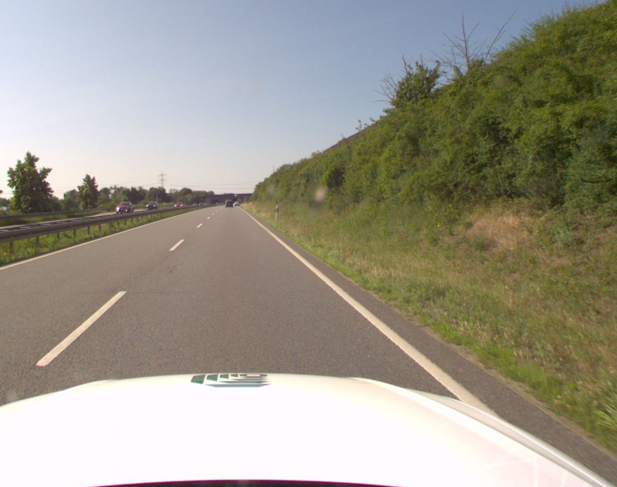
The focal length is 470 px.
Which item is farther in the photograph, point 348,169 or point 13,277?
point 348,169

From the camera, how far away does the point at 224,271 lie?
9.69 metres

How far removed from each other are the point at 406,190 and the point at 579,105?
7938mm

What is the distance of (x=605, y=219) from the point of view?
9.37 meters

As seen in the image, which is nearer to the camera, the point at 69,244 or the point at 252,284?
the point at 252,284

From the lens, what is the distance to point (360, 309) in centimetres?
666

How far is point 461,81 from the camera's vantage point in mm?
20023

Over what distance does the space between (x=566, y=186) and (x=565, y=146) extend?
0.81 metres

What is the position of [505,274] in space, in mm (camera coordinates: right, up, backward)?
(3449, -508, -9467)

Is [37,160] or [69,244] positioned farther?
[37,160]

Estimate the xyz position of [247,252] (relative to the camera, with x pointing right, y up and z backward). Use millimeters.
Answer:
(-1829, -245, -13209)

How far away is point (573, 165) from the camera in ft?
32.9

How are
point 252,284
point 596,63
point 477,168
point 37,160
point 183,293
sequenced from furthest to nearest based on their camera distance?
point 37,160 > point 477,168 > point 596,63 > point 252,284 > point 183,293

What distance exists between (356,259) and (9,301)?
6.30 m

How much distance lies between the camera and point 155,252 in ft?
43.8

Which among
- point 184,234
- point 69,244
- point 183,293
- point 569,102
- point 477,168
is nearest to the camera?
point 183,293

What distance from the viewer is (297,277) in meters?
9.13

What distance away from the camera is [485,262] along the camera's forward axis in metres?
10.3

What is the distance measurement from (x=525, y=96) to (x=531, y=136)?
6.83 feet

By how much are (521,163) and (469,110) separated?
268 cm

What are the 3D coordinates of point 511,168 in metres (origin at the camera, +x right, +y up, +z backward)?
(4.33, 1.69, -11.25)

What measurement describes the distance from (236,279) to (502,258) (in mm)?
5436

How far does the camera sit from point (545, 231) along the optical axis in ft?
33.8
